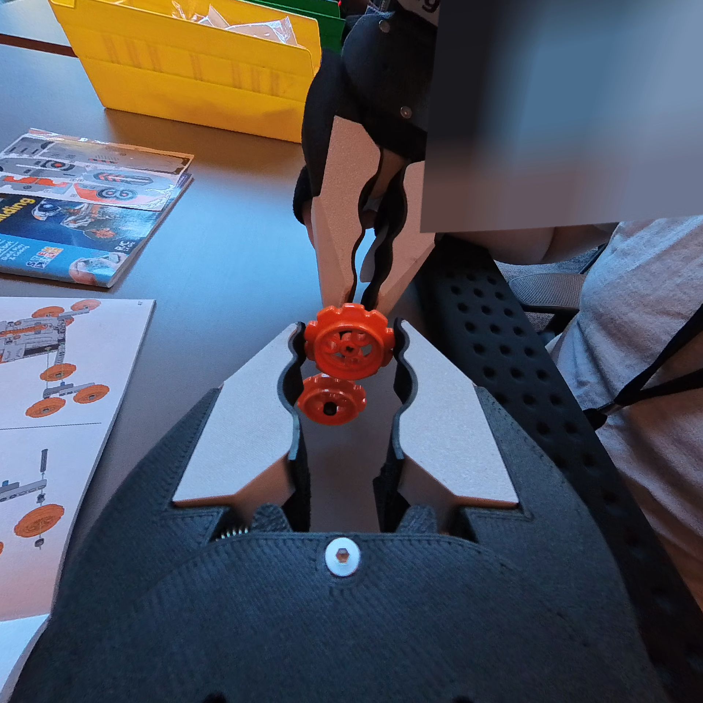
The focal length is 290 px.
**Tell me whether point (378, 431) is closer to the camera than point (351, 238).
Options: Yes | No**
No

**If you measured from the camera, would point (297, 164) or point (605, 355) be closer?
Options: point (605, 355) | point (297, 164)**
point (605, 355)

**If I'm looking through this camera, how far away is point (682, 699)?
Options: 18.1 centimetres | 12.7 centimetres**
12.7 centimetres

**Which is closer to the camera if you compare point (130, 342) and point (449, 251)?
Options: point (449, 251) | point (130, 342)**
point (130, 342)

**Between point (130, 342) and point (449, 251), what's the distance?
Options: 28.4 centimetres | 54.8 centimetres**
28.4 centimetres

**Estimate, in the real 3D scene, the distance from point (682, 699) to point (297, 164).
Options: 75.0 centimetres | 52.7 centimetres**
52.7 centimetres

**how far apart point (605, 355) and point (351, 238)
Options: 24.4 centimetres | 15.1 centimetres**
24.4 centimetres

